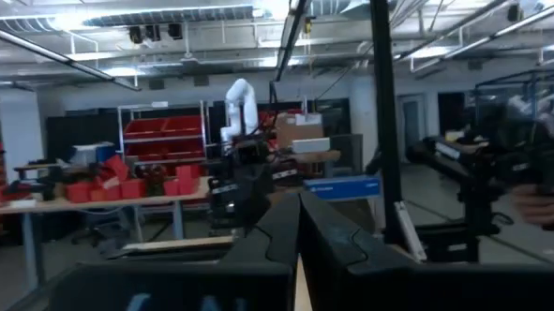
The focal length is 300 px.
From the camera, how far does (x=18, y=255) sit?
12.450 ft

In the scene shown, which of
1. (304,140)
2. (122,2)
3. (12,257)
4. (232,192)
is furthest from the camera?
(12,257)

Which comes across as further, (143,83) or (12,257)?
(143,83)

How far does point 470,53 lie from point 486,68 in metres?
0.45

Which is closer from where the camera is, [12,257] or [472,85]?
[12,257]

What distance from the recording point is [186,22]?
388.0 centimetres

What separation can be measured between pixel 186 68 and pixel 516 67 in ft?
17.48

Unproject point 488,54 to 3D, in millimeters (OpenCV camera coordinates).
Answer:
(3465, -1649, 4933)

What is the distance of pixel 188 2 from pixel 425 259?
3.66 meters

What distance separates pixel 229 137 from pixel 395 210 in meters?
1.93

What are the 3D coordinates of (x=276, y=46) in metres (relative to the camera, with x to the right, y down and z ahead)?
(-0.014, -1.612, 4.477)

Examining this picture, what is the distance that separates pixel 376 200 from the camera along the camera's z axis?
2.433 ft

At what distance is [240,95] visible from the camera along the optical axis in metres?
2.42

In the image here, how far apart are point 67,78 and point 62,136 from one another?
0.94 m

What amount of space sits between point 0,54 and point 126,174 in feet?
10.95

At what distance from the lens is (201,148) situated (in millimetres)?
4850

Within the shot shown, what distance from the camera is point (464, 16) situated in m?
4.12

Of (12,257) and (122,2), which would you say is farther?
(12,257)

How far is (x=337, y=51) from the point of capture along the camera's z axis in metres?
4.78

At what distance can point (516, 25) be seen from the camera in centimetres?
407.5

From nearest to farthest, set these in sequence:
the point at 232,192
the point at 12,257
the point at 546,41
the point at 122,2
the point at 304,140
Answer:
the point at 232,192
the point at 304,140
the point at 122,2
the point at 12,257
the point at 546,41

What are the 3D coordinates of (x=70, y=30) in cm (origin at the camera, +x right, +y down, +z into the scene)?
(-254.6, -154.6, 369.4)

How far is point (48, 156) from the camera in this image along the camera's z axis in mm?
4737
